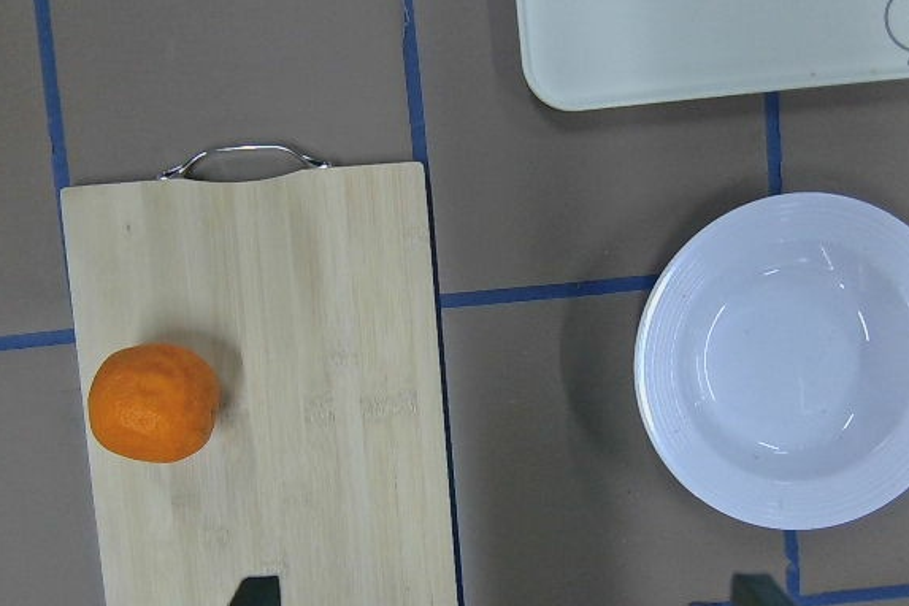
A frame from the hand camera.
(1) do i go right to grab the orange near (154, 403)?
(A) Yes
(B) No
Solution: B
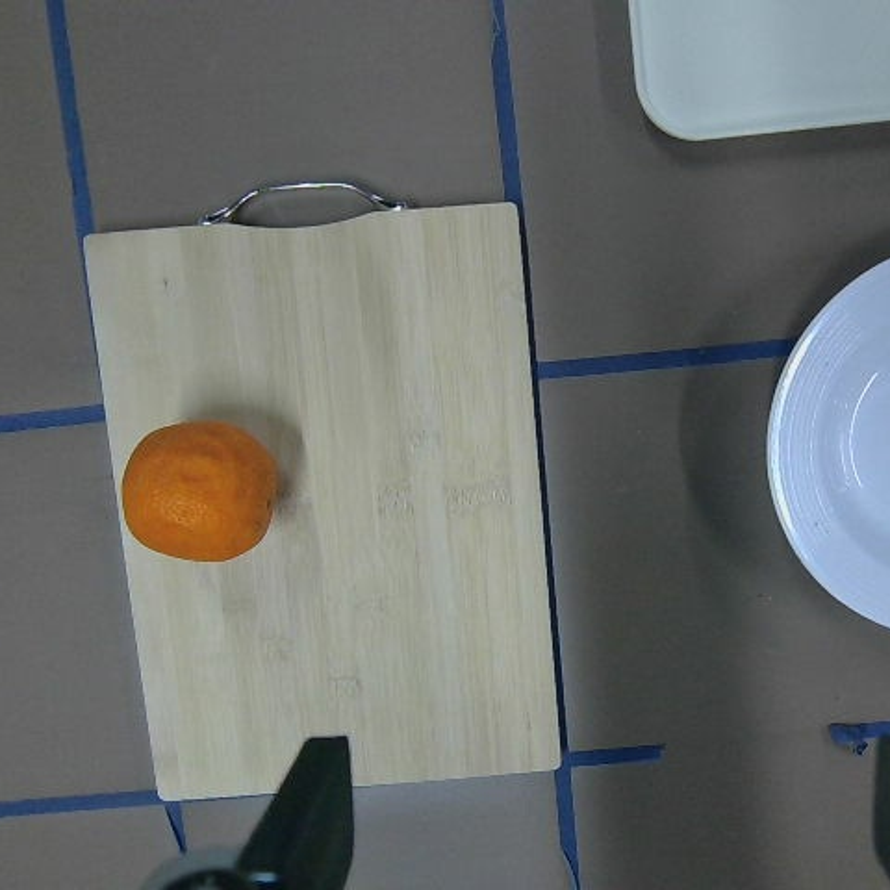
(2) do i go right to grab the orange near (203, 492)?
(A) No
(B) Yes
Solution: A
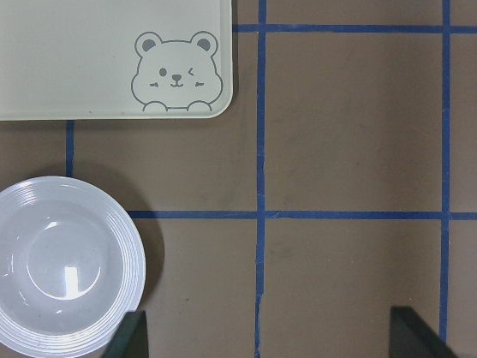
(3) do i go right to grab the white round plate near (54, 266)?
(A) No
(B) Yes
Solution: A
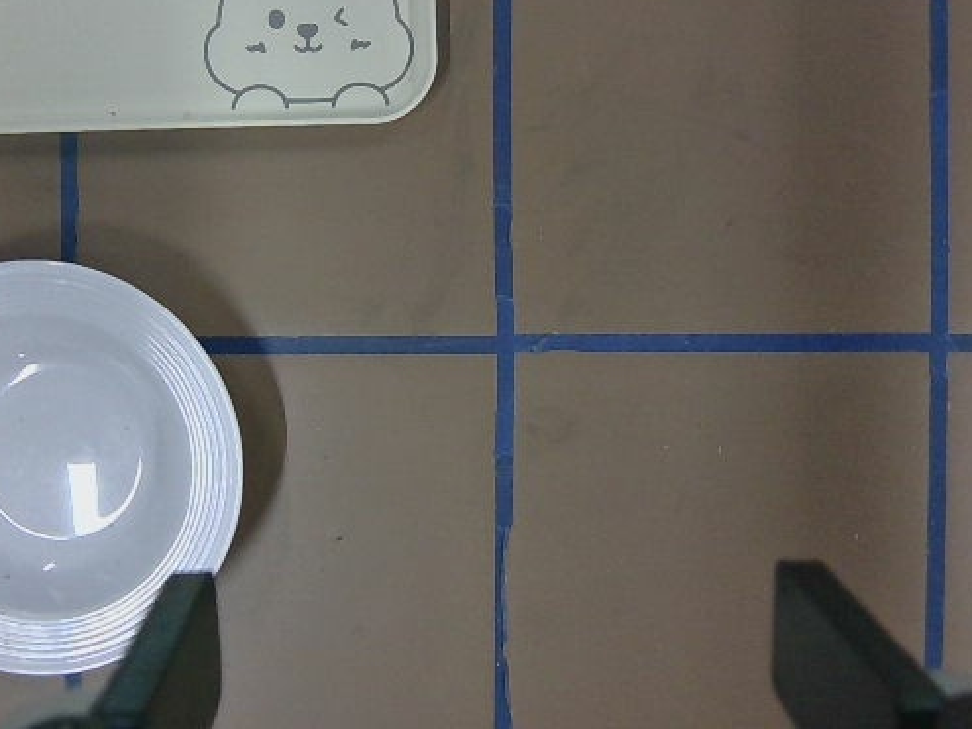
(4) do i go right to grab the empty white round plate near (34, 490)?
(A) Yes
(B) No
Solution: B
